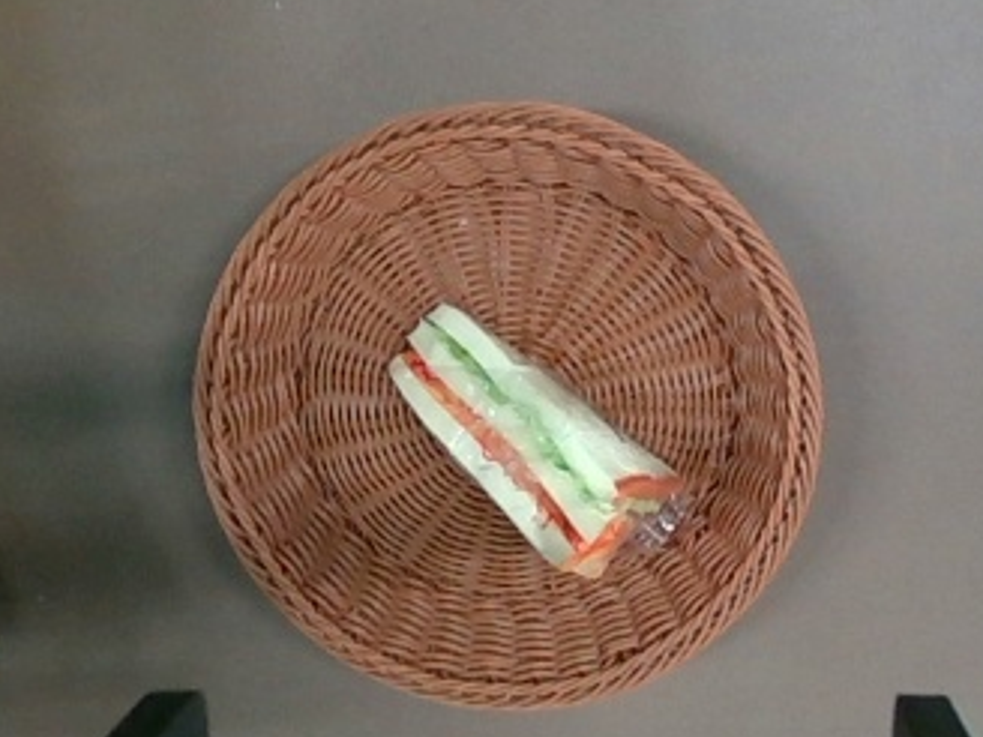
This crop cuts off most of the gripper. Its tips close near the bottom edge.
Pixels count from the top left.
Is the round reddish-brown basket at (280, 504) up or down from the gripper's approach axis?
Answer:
It's down.
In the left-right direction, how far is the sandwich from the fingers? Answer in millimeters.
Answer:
Probably 34 millimetres left.
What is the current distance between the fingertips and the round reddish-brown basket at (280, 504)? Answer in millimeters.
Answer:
About 443 millimetres from the round reddish-brown basket.
